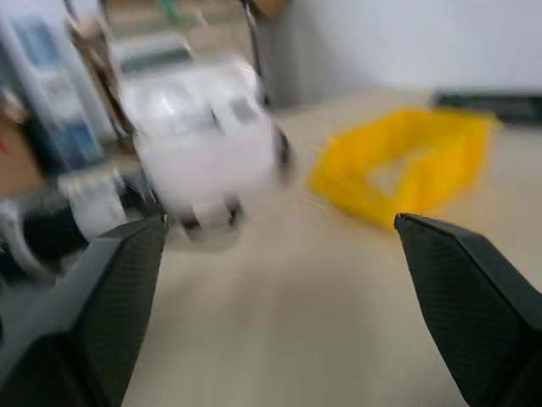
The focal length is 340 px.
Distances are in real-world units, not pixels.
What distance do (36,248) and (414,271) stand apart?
11.68 inches

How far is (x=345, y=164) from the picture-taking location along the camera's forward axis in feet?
1.295

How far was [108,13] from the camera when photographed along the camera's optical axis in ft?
2.918

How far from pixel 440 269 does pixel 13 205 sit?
0.326m

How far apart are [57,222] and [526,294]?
1.014 feet

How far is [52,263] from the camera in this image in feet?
0.924

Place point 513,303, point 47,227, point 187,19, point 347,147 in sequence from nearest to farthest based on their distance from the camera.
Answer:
point 513,303 → point 47,227 → point 347,147 → point 187,19

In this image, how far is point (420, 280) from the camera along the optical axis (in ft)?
0.289

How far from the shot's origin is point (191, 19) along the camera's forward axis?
0.954 meters

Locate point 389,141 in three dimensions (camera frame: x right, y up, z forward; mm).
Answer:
(159, 82, 433)

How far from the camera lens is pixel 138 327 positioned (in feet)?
0.245

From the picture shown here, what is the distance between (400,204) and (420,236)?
9.29 inches

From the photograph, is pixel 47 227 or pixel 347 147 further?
pixel 347 147

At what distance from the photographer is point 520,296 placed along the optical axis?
5.9 cm

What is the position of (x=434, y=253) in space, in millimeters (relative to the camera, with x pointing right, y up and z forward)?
(40, -12, 80)

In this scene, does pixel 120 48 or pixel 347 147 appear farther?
pixel 347 147

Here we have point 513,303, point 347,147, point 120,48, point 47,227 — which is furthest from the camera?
point 347,147

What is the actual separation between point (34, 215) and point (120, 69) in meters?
0.179

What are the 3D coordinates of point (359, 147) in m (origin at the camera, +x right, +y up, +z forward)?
(0.111, 0.068, 0.401)

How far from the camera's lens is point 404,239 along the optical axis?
10.0 cm

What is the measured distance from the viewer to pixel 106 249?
70 mm

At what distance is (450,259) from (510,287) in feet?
0.045

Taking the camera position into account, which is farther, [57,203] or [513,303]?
[57,203]
